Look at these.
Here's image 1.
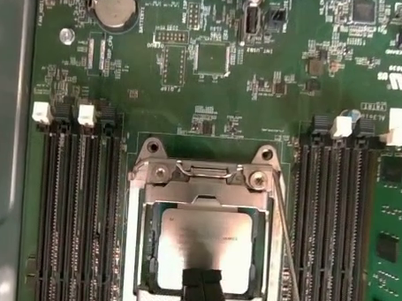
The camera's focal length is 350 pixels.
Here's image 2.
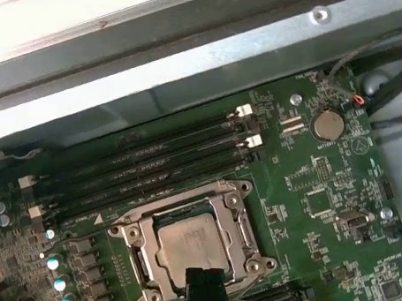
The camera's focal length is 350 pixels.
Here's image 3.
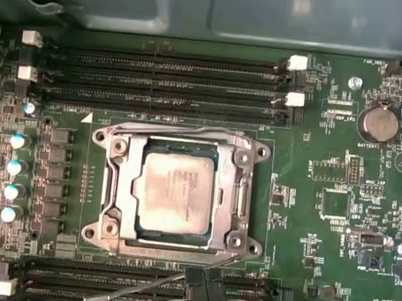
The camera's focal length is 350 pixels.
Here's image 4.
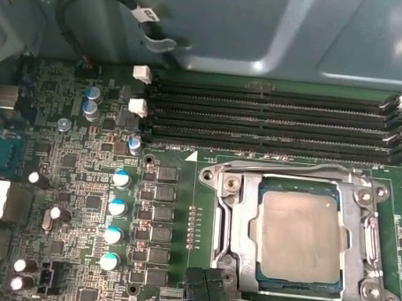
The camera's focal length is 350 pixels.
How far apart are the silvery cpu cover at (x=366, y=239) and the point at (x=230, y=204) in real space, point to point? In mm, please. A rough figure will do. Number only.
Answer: 70
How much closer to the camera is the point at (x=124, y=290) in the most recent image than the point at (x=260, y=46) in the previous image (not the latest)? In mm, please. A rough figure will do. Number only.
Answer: 41
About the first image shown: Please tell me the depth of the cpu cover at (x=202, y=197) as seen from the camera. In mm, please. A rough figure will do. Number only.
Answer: 166
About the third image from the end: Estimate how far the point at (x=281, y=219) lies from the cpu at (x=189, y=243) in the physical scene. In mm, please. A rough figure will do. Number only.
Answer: 65
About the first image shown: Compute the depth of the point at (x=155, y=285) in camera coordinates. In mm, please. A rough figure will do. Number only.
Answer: 165
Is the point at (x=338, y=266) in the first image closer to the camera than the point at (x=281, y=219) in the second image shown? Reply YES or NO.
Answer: YES
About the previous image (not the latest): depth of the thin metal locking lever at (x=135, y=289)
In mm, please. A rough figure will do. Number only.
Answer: 194
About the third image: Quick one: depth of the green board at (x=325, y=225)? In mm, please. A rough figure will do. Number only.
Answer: 206
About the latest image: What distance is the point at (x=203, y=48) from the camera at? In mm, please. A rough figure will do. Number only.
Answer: 196
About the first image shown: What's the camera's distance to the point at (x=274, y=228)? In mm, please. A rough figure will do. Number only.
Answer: 172
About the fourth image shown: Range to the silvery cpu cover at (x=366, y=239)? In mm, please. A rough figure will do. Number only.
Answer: 180
